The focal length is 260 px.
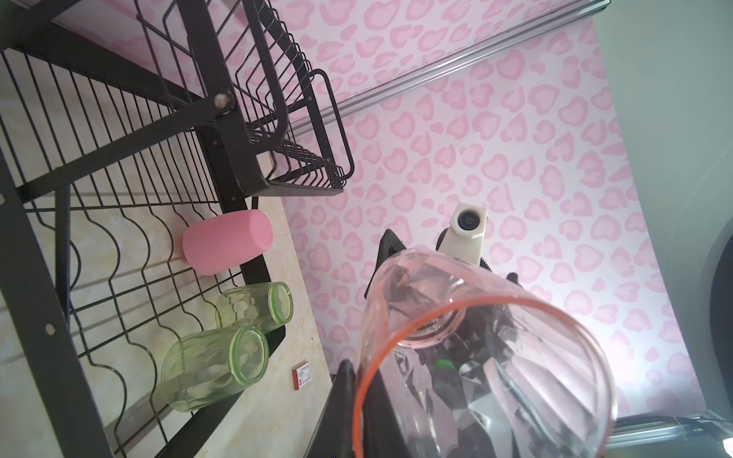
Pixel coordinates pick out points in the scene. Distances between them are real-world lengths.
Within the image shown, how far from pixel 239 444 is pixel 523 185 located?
839 millimetres

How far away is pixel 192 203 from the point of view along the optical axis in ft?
1.328

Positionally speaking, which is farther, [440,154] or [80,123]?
[440,154]

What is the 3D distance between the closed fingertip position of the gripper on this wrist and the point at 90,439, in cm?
24.6

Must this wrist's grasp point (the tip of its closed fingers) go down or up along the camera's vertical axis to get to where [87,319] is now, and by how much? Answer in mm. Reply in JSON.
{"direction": "down", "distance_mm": 31}

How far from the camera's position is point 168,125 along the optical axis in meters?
0.164

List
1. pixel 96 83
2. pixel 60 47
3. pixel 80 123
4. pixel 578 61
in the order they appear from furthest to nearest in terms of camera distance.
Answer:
1. pixel 578 61
2. pixel 96 83
3. pixel 80 123
4. pixel 60 47

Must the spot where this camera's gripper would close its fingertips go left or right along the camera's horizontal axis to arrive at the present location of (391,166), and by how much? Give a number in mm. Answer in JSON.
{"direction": "right", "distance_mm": 104}

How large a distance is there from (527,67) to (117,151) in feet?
2.917

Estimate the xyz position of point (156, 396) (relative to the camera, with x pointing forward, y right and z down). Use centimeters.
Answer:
(29.3, -22.9, 17.9)

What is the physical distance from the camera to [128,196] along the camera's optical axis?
0.317 meters

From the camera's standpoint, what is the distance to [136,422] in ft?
0.883

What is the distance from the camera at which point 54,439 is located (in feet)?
0.711

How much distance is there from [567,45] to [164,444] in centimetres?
109.4

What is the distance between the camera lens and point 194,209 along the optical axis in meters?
0.407

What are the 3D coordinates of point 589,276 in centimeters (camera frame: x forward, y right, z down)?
(70.7, 64.4, 12.3)

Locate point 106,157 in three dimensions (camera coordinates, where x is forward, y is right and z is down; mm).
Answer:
(175, -171, -46)

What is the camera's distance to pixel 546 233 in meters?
0.717

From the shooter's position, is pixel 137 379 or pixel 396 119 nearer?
pixel 137 379

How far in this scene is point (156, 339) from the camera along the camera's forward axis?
305 mm

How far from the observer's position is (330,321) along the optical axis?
0.829m

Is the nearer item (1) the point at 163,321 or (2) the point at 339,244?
(1) the point at 163,321

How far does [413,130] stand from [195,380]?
2.369 ft

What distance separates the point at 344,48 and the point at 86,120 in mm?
448

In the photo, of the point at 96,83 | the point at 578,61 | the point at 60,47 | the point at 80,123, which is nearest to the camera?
the point at 60,47

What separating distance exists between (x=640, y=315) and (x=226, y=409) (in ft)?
3.278

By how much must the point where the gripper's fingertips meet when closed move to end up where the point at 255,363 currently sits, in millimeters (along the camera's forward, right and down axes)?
(219, -123, 102)
